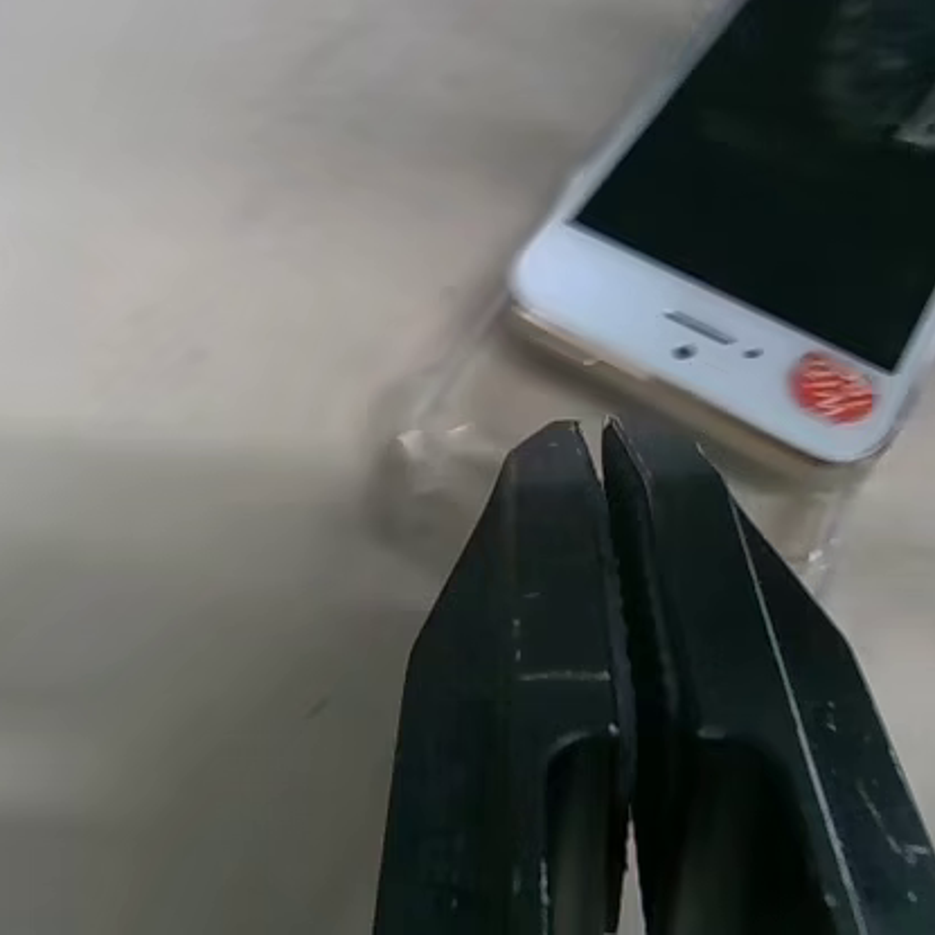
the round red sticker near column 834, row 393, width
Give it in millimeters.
11 mm or so.
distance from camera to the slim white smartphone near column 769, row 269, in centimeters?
Looks like 12.8 cm.
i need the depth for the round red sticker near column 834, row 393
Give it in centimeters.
About 11.7 cm.
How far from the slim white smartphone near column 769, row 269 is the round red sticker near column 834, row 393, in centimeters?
Looks like 2.2 cm.
